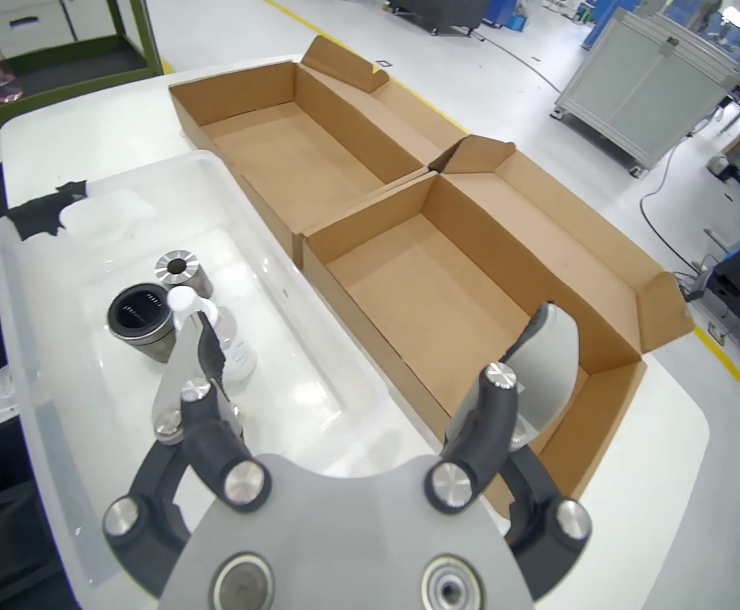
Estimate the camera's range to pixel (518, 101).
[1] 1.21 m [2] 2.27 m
2
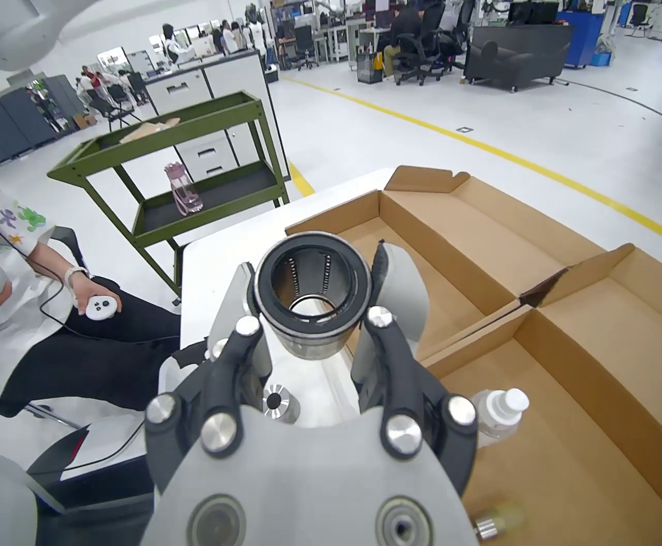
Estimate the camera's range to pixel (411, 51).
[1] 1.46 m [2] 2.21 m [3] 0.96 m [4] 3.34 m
4
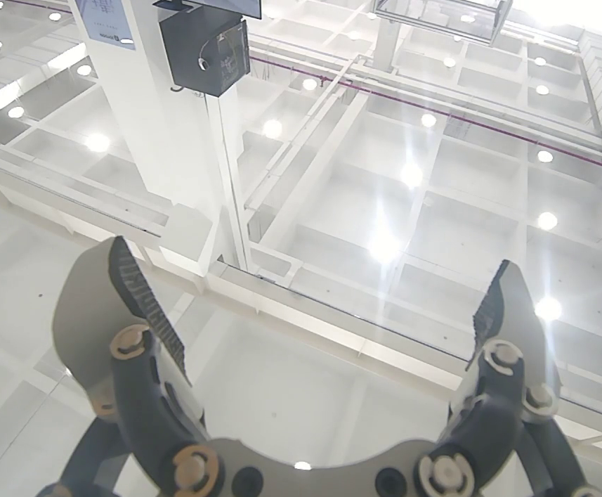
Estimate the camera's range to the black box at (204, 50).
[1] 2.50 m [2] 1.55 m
2
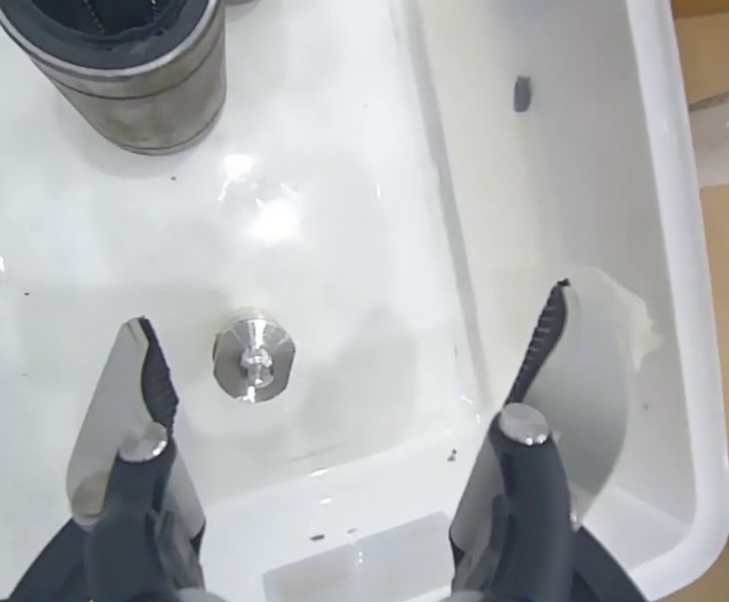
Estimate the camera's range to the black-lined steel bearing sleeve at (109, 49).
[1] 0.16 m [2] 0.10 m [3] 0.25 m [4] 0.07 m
2
